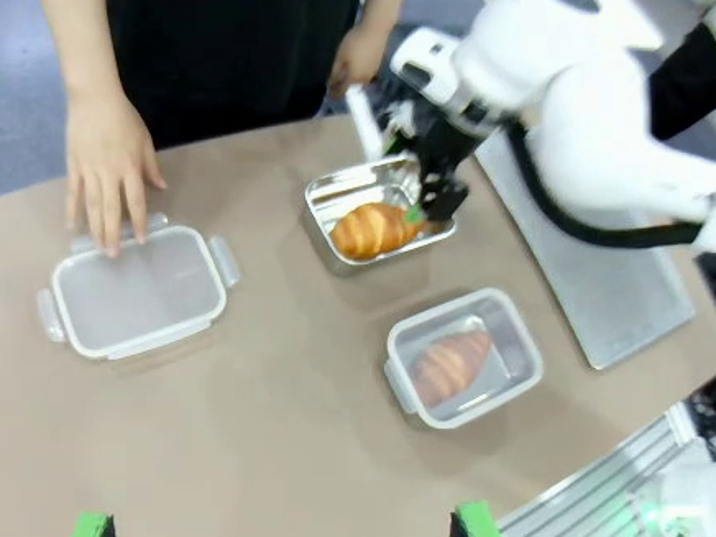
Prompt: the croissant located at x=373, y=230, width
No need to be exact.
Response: About 6 centimeters.

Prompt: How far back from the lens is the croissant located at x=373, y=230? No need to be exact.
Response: 71 centimeters from the camera.

